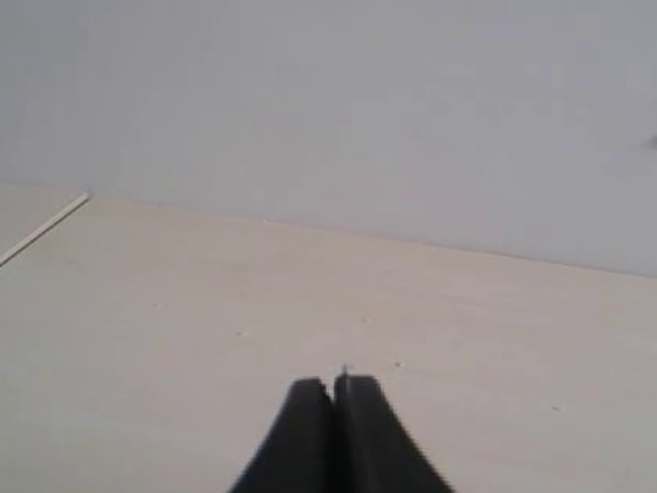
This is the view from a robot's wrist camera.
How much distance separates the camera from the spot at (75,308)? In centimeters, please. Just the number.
58.2
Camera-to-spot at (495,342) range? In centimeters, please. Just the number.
57.9
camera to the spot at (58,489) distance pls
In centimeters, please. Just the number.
41.4
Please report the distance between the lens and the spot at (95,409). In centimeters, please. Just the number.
47.5
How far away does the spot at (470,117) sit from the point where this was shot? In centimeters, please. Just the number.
66.2
